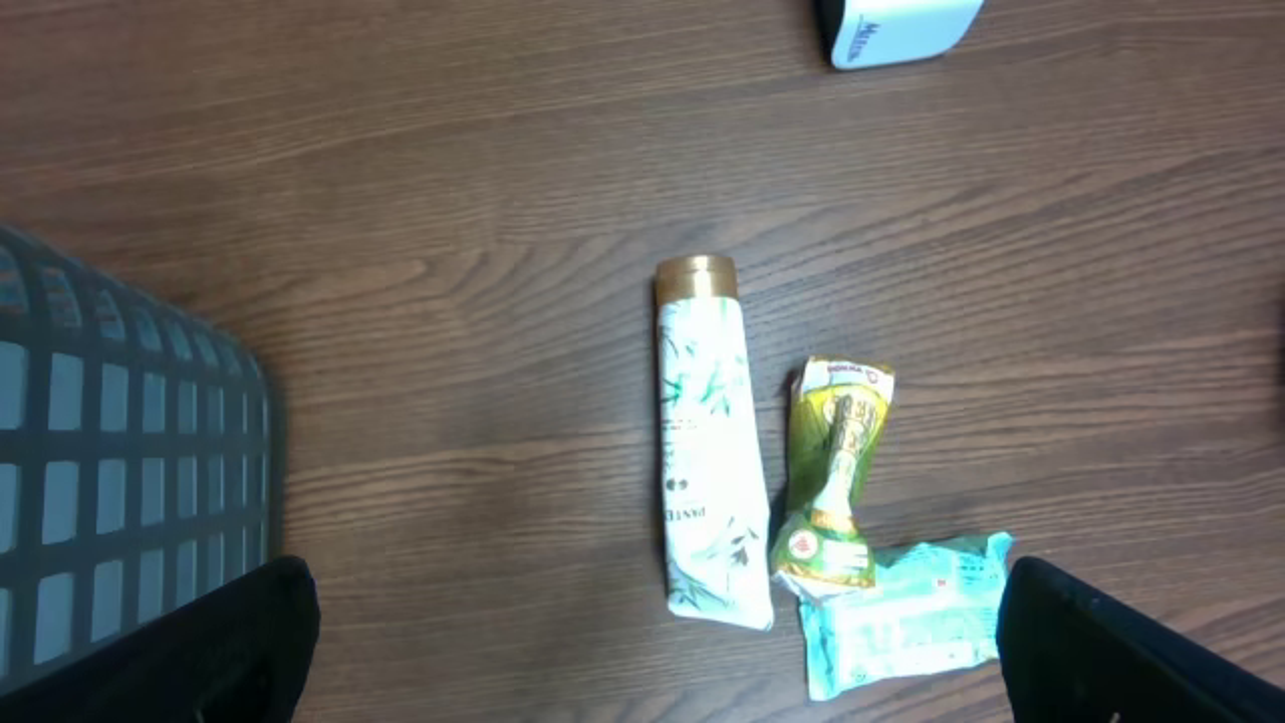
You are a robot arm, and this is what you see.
At full length, the pantene tube measures close to 20.4 centimetres.
The image puts the pantene tube at a depth of 36.1 centimetres.
As far as I can tell, the gold cap is 37.6 centimetres from the camera.
Measured across, the pantene tube comes to 5.2 centimetres.
